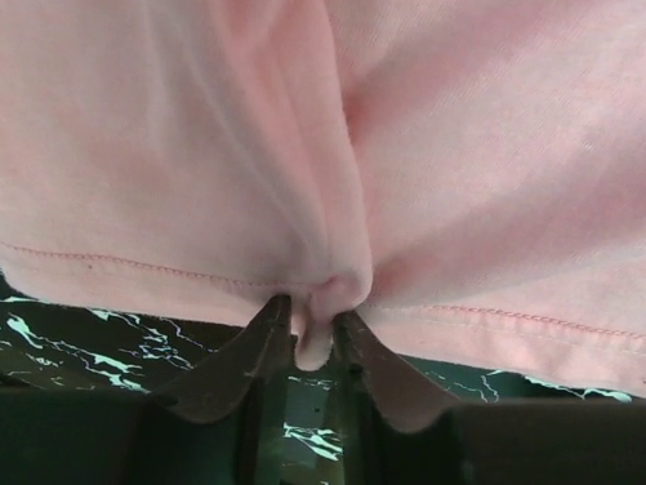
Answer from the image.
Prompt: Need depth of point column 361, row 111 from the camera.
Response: 10.6 centimetres

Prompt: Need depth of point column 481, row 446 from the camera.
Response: 3.2 centimetres

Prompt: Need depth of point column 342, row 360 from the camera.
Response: 9.4 centimetres

